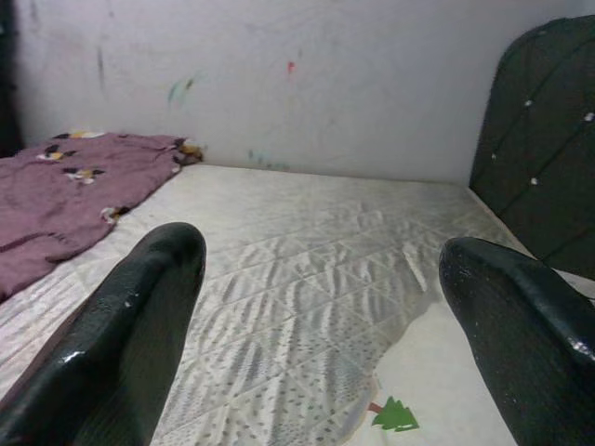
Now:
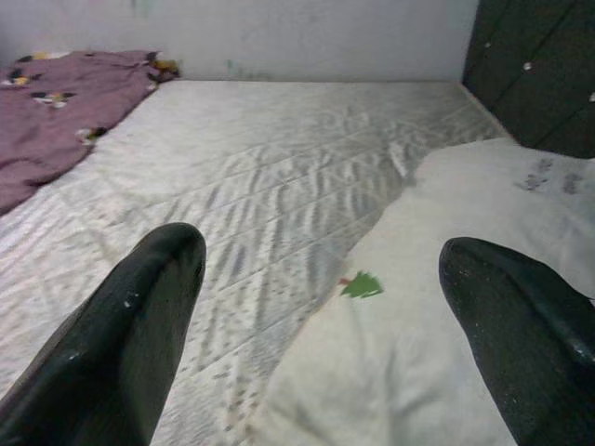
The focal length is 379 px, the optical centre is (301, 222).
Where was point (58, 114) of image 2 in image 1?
[85, 191]
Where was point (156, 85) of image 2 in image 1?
[180, 167]
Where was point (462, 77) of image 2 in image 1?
[469, 182]
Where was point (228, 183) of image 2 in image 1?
[245, 274]
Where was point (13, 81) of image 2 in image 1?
[48, 155]
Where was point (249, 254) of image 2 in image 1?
[266, 355]
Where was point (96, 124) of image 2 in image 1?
[120, 202]
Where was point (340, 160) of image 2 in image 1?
[356, 257]
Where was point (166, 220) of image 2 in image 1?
hidden
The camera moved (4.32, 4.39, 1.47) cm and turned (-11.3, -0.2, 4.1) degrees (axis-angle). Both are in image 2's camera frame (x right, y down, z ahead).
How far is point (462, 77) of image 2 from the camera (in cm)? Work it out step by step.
Same point in image 1: (469, 182)
Lens distortion: small
Without the rotation = (469, 182) rotated by (11.3, 0.2, -4.1) degrees = (472, 91)
Disparity in y = 91 - 77 = 14 px
Pixels from centre = 91 - 222 = -131 px
Depth = (focal length * move down - pixels from centre * move ahead) / disparity = (379 * 4.39 - (-131) * 1.47) / 14 = (1663.81 - (-192.57)) / 14 = 1856.38 / 14 = 132.6 cm
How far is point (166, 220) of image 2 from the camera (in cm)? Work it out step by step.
Same point in image 1: hidden, so can't triangulate
Depth by eye ≈ 71.5 cm
